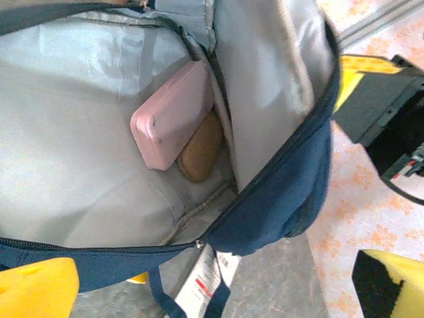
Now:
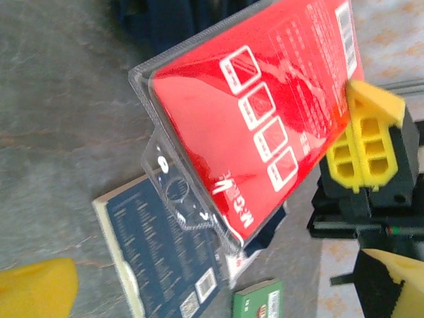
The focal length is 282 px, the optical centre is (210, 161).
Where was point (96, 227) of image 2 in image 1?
out of view
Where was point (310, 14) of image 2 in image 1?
out of view
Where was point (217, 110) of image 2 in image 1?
out of view
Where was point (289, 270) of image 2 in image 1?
[269, 310]
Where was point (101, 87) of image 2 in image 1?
out of view
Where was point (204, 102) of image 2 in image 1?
out of view
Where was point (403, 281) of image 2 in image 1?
on the gripper
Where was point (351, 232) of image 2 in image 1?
moved
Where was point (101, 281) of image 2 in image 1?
out of view
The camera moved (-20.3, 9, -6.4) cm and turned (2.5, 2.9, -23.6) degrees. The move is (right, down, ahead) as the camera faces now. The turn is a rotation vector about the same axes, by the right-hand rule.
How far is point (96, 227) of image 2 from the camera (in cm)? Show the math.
Match in image 1: out of view, so can't triangulate
Depth: about 23.9 cm
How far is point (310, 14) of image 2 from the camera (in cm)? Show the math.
Match in image 1: out of view, so can't triangulate
Depth: about 13.8 cm
